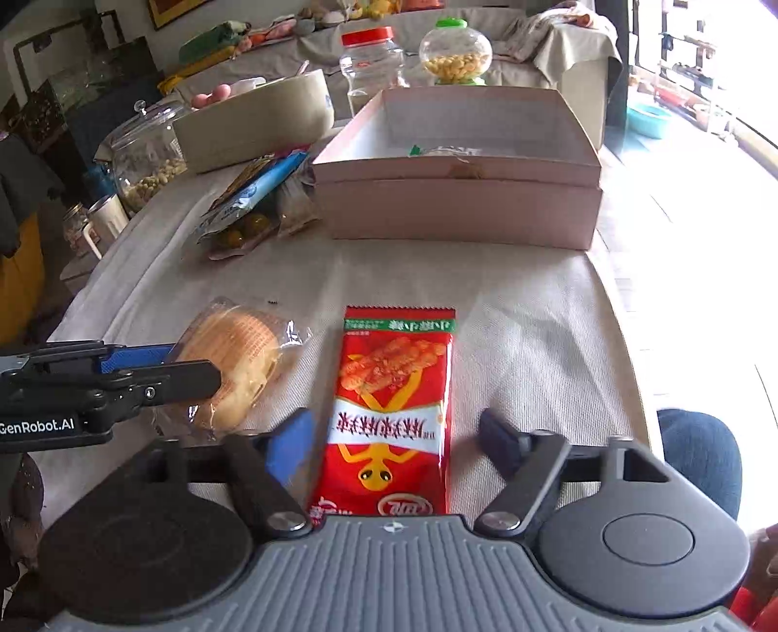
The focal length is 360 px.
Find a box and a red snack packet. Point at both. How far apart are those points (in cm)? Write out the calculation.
Box: pixel (530, 187), depth ≈ 20.8 cm
Red snack packet: pixel (390, 424), depth ≈ 15.9 cm
Difference across the image ≈ 16.1 cm
Depth difference = 20.8 - 15.9 = 4.9 cm
Distance = √(difference across the image² + depth difference²) = √(16.1² + 4.9²) = 16.8 cm
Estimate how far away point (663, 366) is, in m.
0.707
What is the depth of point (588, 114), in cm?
121.7
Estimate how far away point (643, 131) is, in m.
1.572
